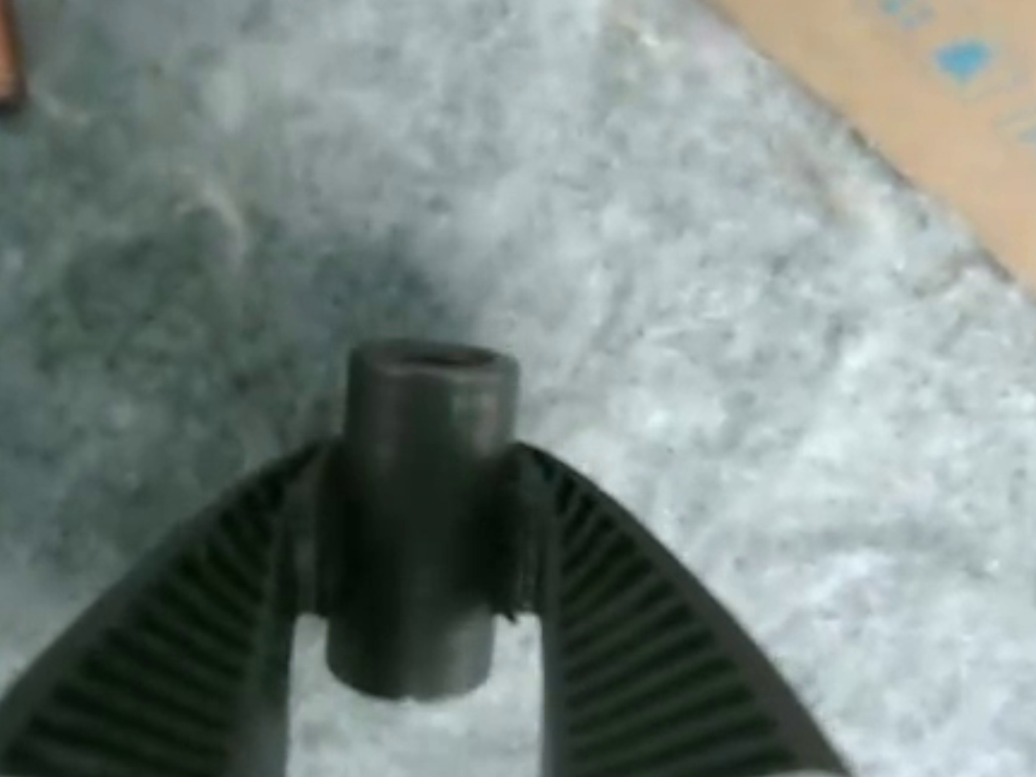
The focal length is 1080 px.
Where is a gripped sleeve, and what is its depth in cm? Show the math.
Pixel: (423, 512)
Endpoints: (420, 341), (420, 701)
Size in the image = 701 − 341 = 360 px
Real size ≈ 3.6 cm
Depth = focal length × real size / size in the image = 1080 × 3.6 / 360 = 10.8 cm
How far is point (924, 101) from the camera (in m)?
0.13
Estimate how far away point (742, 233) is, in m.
0.14
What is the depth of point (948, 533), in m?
0.14
